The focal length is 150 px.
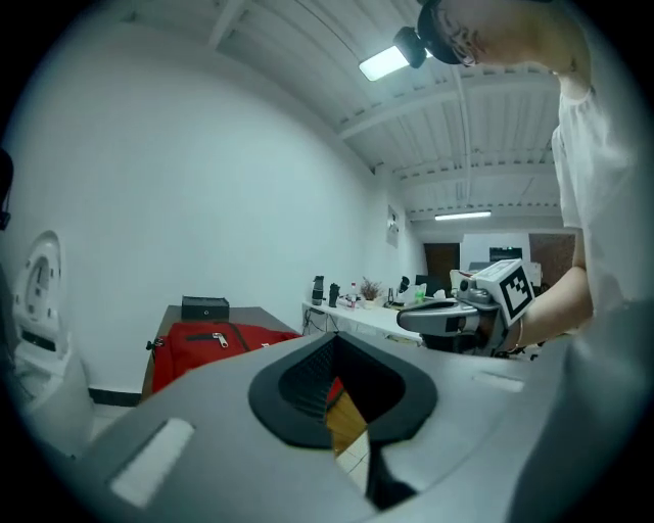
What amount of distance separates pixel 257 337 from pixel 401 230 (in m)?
2.709

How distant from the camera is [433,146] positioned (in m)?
1.606

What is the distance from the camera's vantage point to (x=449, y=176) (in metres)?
1.955

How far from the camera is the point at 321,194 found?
143.7 centimetres

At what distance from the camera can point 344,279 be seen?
1737 mm

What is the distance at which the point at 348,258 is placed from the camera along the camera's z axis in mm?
1780

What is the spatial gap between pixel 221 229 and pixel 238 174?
1.303 ft

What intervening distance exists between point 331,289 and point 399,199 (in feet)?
6.992

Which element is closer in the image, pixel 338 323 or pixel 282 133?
pixel 282 133

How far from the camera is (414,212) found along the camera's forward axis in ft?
12.004

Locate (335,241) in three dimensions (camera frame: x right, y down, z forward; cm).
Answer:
(6.6, -19.6, 160.5)

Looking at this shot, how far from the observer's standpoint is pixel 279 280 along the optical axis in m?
1.147

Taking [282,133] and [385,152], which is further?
[385,152]

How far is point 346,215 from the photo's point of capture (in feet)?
5.702

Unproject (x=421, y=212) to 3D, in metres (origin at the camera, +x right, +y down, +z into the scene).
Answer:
(2.370, -1.220, 3.548)

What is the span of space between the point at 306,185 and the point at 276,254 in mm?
683

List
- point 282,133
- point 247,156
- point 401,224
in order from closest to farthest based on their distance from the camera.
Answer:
point 247,156, point 282,133, point 401,224
